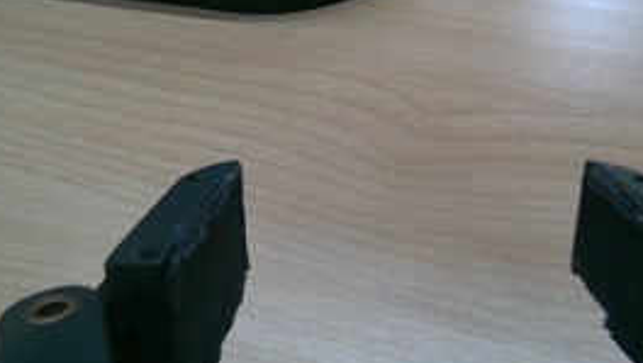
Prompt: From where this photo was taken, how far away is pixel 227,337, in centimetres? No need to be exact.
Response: That's 16 cm.

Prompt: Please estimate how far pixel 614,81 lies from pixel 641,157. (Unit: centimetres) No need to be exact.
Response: About 4 cm, straight-line.

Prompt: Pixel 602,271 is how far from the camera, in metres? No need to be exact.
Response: Approximately 0.09 m.

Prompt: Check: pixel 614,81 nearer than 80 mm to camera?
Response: No.

